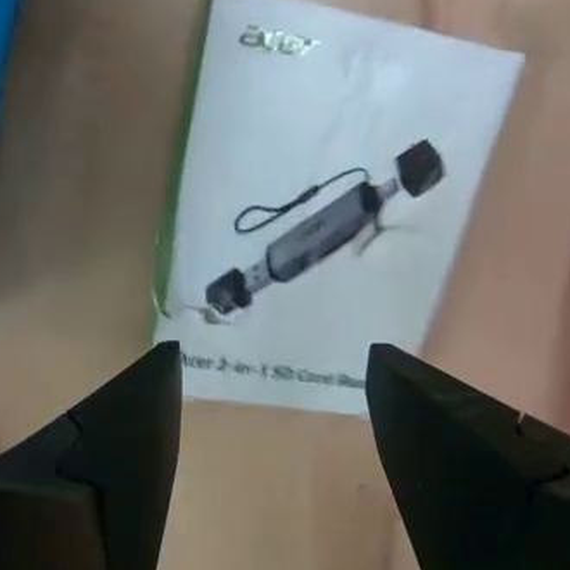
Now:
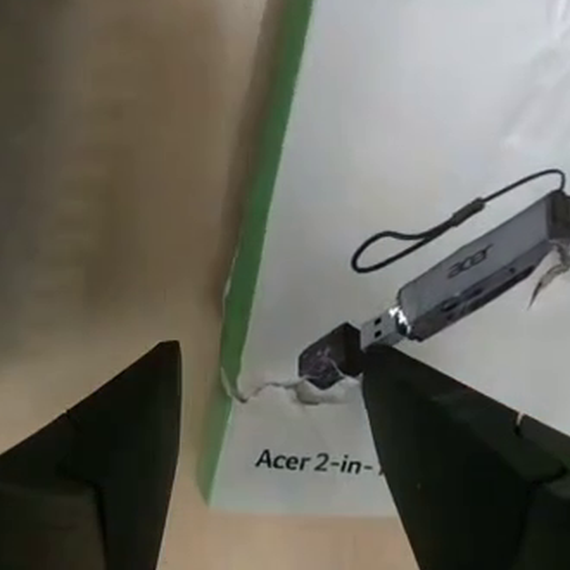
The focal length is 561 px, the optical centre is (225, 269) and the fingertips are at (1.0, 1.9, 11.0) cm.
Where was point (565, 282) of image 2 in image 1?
[380, 243]
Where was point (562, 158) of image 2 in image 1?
[364, 160]
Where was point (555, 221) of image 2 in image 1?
[365, 203]
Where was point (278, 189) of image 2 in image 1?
[185, 178]
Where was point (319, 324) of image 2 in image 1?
[217, 268]
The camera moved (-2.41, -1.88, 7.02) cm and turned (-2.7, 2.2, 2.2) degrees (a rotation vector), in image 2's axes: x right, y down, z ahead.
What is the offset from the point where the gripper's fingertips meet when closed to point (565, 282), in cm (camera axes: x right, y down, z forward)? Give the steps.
Same point in image 1: (380, 243)
Lens distortion: small
Corrected for the turn = (380, 243) rotated by (2.7, -2.2, -2.2) degrees = (356, 211)
Disparity in x = 356 - 565 = -209 px
Pixels from centre = 356 - 225 = 131 px
Depth = (focal length * move right - pixels from centre * move ahead) / disparity = (561 * (-2.41) - 131 * 7.02) / (-209) = (-1352.01 - 919.62) / (-209) = -2271.63 / (-209) = 10.9 cm
Right of the camera = (x - centre x) * depth / focal length = (565 - 225) * 10.9 / 561 = 6.6 cm
Down from the camera = (y - centre y) * depth / focal length = (282 - 269) * 10.9 / 561 = 0.3 cm
From the fingertips = (right, down, depth) - fingertips = (6.6, 0.3, 10.9) - (1.0, 1.9, 11.0) = (5.6, -1.6, -0.1) cm
Would closing now pinch that exact spot? no
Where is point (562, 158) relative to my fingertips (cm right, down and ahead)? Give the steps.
Same point in image 1: (364, 160)
Lens distortion: small
Corrected for the turn = (364, 160) rotated by (2.7, -2.2, -2.2) degrees = (338, 128)
Disparity in x = 338 - 562 = -224 px
Pixels from centre = 338 - 225 = 113 px
Depth = (focal length * move right - pixels from centre * move ahead) / disparity = (561 * (-2.41) - 113 * 7.02) / (-224) = (-1352.01 - 793.26) / (-224) = -2145.27 / (-224) = 9.6 cm
Right of the camera = (x - centre x) * depth / focal length = (562 - 225) * 9.6 / 561 = 5.8 cm
Down from the camera = (y - centre y) * depth / focal length = (158 - 269) * 9.6 / 561 = -1.9 cm
From the fingertips = (right, down, depth) - fingertips = (5.8, -1.9, 9.6) - (1.0, 1.9, 11.0) = (4.8, -3.8, -1.4) cm
Would closing now pinch that exact spot? no
